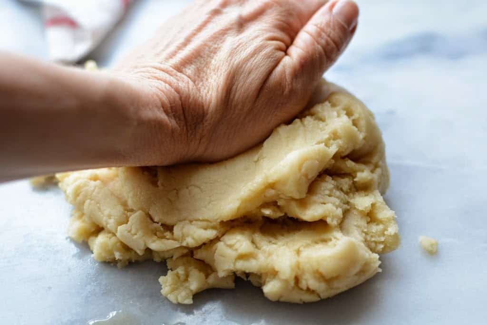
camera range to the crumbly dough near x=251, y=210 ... 44.9 cm
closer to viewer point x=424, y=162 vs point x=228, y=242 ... point x=228, y=242
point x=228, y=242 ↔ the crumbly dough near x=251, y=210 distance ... 2.4 cm
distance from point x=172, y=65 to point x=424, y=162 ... 19.7 cm
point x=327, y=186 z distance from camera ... 45.2 cm
